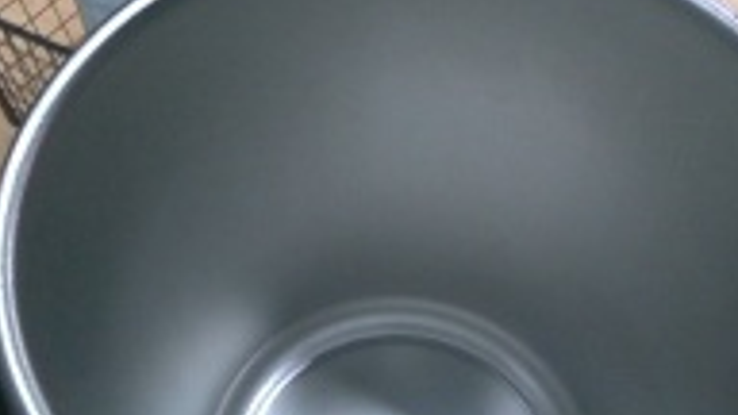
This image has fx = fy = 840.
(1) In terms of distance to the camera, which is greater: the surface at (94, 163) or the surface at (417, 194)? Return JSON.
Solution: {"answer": "surface at (417, 194)"}
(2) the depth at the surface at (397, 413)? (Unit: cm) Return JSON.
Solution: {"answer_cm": 12.1}
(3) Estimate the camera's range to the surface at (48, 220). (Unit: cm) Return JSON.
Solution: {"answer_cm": 8.2}
